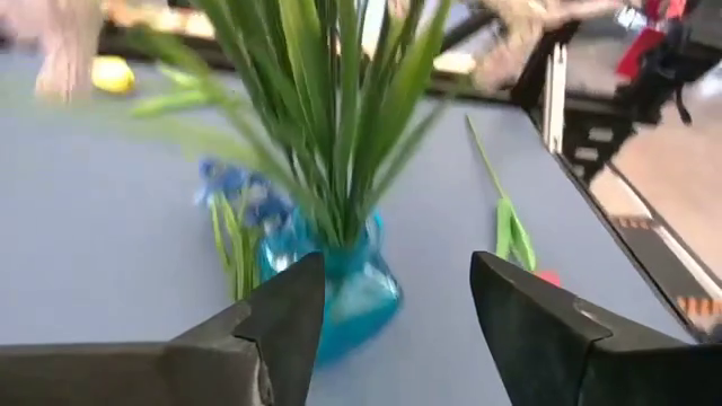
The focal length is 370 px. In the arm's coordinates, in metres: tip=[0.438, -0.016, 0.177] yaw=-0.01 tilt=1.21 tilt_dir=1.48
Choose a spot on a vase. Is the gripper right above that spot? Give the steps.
Vase: at (337, 281)
Where the gripper would land: below the image
Offset right in the image ≈ -0.011 m
Offset up in the image ≈ 0.048 m
Image right, in the arm's axes = (cos(yaw), sin(yaw)) = (cos(-0.01), sin(-0.01)) = (1.000, -0.010)
Image up, in the arm's axes = (-sin(yaw), cos(yaw)) = (0.010, 1.000)
Move = offset right × image right + offset up × image up = -0.011 × (1.000, -0.010) + 0.048 × (0.010, 1.000) = (-0.011, 0.048) m
Target = tip + move = (0.438, -0.016) + (-0.011, 0.048) = (0.427, 0.032) m
Length of the move = √((-0.011)² + 0.048²) = 0.049 m
Lined up (within 0.02 m)? 0.049 ≥ 0.02, so no
